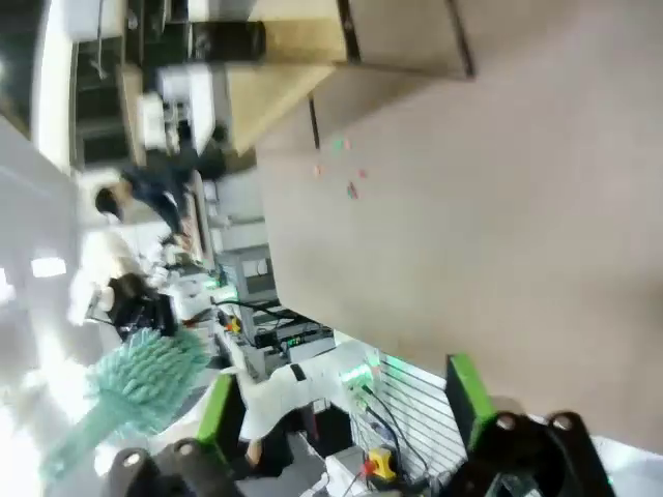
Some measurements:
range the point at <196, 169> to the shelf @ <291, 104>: 198.7 cm
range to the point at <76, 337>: 384.5 cm
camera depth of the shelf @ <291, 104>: 40.3 cm
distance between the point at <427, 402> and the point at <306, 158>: 59.0 cm
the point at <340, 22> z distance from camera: 28.2 cm
